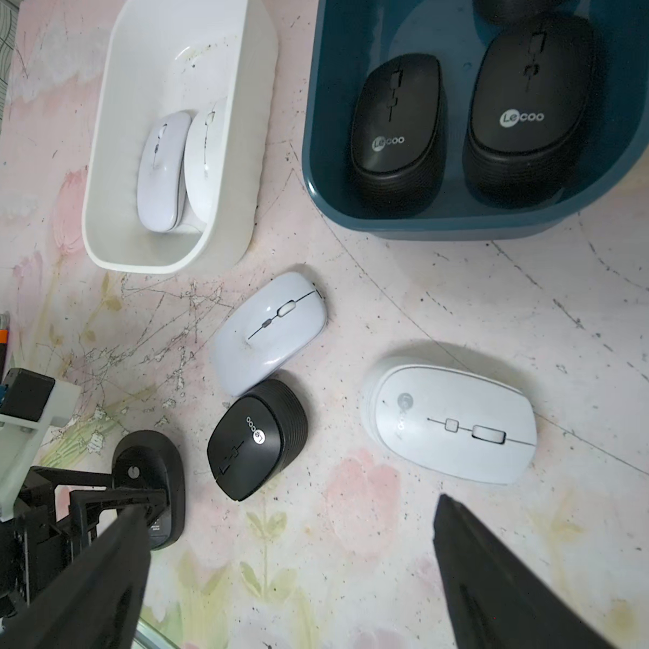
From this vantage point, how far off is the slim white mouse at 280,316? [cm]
27.2 centimeters
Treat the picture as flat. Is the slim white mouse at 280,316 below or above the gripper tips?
above
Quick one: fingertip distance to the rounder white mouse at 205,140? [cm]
29.9 centimeters
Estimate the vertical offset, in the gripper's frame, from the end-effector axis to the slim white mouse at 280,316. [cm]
3.3 centimeters down
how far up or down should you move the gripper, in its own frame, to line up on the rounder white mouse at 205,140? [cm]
7.5 centimeters up
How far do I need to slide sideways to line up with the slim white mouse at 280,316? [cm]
0.7 centimeters to the left
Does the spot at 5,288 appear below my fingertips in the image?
no
